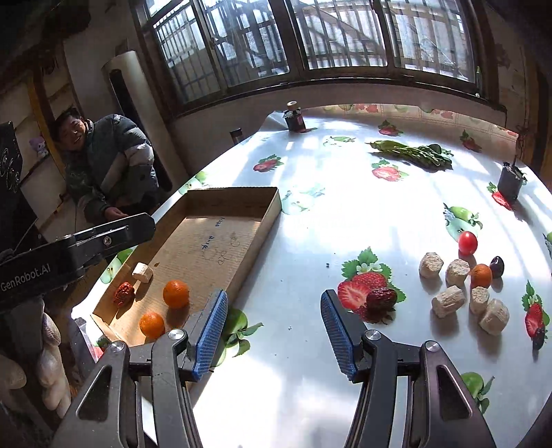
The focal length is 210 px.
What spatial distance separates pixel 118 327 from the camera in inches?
8.82

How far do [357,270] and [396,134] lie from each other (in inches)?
17.70

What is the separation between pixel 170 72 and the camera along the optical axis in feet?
4.369

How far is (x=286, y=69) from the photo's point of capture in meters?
1.070

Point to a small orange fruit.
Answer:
(481, 275)

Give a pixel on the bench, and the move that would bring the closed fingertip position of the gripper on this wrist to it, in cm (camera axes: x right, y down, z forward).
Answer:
[311,214], offset (5.3, -7.0, 16.6)

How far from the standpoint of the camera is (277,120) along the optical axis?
62.2cm

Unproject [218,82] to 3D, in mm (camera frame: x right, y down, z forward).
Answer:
(-419, -1209, 1280)

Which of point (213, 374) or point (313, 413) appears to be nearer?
point (313, 413)

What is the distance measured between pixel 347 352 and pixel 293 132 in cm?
62.9

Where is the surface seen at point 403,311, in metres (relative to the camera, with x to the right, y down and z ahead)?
(0.125, 0.070, 0.165)

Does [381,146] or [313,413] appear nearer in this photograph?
[313,413]

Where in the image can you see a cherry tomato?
(467, 243)

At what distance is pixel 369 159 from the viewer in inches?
14.56

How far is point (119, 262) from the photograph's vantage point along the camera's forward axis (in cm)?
31.1

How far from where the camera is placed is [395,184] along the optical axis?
11.67 inches

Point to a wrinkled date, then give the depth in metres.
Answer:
[381, 298], 0.167 metres

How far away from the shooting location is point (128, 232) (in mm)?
147

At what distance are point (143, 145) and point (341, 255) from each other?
99.2 cm

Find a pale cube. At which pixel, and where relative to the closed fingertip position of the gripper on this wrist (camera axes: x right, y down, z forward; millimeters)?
(142, 272), offset (-185, 13, 128)

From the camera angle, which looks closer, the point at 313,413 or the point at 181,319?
the point at 313,413

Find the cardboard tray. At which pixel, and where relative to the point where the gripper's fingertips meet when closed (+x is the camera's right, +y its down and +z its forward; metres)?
(268, 221), offset (-0.006, -0.058, 0.146)

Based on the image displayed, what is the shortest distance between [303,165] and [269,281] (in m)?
0.271
